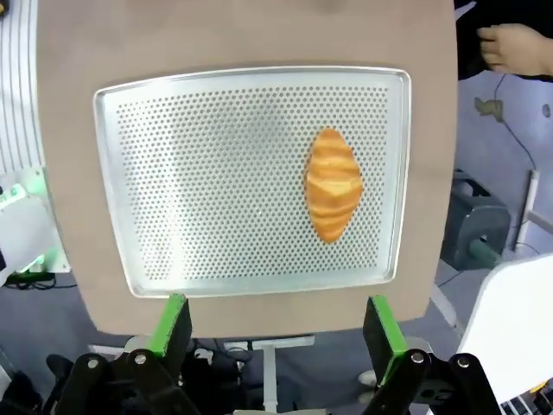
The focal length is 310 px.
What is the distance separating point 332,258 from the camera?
0.444 m

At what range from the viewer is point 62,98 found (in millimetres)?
340

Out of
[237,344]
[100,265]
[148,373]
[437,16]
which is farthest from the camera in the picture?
[237,344]

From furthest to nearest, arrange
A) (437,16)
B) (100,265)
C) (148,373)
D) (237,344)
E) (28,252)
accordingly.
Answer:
(237,344), (28,252), (100,265), (437,16), (148,373)

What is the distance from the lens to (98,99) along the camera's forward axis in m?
0.342

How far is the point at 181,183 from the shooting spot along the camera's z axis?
395 mm

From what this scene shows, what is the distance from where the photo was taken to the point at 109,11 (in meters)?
0.304

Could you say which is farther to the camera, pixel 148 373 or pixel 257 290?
pixel 257 290

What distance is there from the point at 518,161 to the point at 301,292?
1596 millimetres

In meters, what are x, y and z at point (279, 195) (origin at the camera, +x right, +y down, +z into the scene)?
(0.003, -0.024, 0.407)

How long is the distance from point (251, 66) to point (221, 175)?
5.64 inches

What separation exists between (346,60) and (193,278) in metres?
0.365

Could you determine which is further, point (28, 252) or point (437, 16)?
point (28, 252)

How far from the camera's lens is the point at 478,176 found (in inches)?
53.60

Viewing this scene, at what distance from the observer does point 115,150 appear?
0.373m

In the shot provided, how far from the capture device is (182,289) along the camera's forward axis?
1.475 feet

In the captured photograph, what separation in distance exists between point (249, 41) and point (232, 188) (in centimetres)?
18.7

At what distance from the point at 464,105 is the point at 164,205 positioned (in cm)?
141.3

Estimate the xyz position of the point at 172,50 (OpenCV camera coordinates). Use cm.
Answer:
(-12.8, -20.0, 33.3)

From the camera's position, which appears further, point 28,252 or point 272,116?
point 28,252

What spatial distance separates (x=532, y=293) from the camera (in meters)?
0.518

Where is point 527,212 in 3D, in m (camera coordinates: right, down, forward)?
(1.436, -0.010, 1.395)

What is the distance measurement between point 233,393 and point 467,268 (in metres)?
1.525
